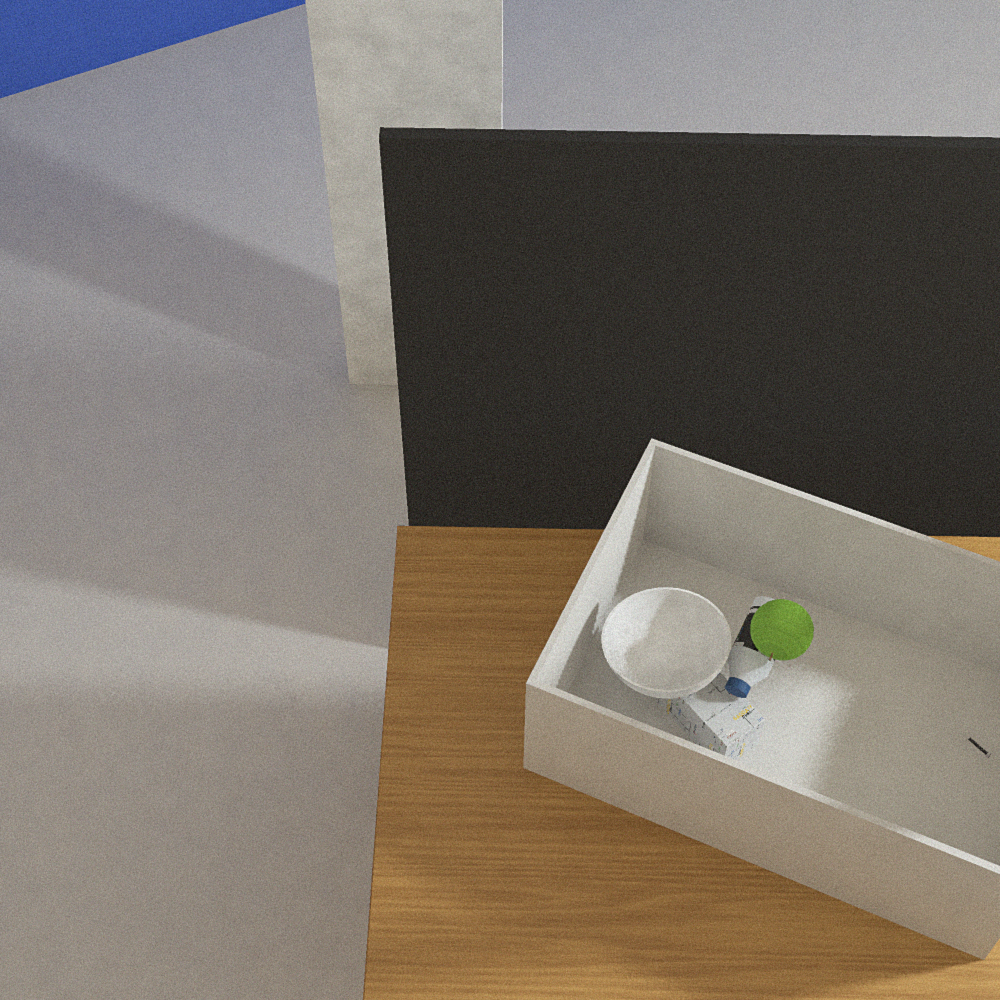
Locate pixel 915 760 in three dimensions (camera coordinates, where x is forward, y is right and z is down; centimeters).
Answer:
(202.8, 53.3, 33.4)

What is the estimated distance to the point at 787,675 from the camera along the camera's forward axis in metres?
2.101

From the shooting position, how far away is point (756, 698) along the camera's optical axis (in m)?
2.080

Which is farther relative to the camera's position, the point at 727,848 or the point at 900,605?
the point at 900,605

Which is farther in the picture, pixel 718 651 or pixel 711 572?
pixel 711 572

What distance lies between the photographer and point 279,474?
3.229 m

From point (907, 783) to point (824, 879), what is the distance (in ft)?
0.639

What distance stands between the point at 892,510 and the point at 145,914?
142.1 cm

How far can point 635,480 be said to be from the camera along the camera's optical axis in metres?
2.019

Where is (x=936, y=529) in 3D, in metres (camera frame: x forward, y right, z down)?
(2.611, 0.721, 0.049)

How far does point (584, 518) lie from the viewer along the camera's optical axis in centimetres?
260.7

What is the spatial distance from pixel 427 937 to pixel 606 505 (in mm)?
895

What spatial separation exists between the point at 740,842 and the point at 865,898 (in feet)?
0.524

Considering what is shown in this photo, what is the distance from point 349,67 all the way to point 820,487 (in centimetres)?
106.2

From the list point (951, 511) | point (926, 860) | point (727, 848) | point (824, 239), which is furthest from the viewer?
point (951, 511)

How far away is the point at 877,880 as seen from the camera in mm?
1842

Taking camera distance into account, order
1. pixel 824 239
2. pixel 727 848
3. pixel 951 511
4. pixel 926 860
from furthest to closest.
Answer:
pixel 951 511
pixel 824 239
pixel 727 848
pixel 926 860

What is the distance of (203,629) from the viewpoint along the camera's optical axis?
3.012 m

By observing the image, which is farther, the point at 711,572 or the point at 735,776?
the point at 711,572

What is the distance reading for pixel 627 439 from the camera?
95.85 inches

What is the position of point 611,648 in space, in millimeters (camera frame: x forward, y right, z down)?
(2009, 142, 189)

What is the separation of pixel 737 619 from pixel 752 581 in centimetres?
6.7

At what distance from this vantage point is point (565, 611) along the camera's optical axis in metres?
1.904
